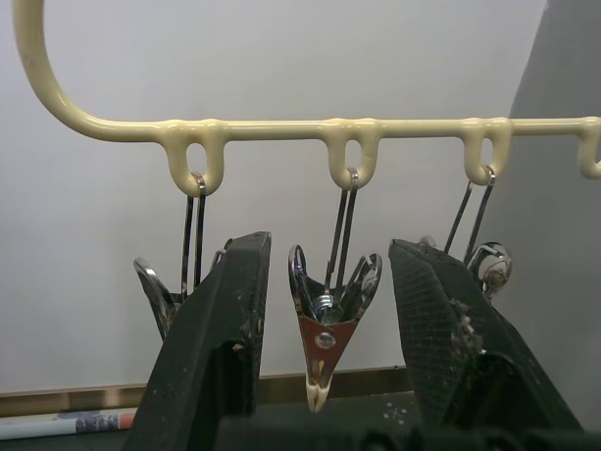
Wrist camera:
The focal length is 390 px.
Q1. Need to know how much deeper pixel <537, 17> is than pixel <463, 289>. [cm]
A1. 65.3 cm.

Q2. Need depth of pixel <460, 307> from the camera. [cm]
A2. 6.9 cm.

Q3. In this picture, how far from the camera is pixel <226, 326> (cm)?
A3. 6.5 cm.

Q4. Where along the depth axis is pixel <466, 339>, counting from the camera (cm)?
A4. 6.4 cm.

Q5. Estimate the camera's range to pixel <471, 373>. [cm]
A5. 6.3 cm.

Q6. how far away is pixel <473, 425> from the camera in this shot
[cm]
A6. 6.6 cm.

